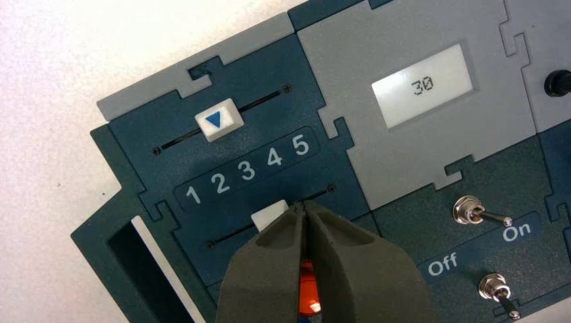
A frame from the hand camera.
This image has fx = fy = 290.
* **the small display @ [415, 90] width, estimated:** 2.5 cm.
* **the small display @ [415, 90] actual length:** 4.9 cm.
